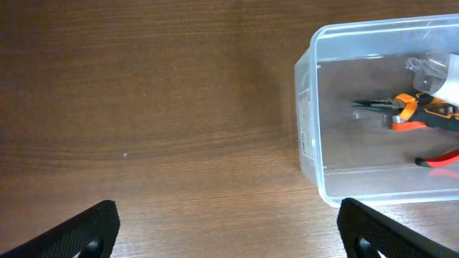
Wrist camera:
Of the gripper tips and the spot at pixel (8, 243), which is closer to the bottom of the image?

The spot at pixel (8, 243).

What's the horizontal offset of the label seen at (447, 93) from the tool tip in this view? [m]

0.267 m right.

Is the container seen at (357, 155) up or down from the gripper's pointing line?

Down.

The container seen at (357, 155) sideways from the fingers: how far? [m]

0.182 m right.

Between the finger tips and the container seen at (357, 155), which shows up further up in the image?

The container seen at (357, 155).

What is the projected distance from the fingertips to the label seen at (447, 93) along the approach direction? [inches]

Approx. 8.0 in.

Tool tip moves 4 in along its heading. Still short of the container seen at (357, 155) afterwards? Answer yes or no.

Yes.

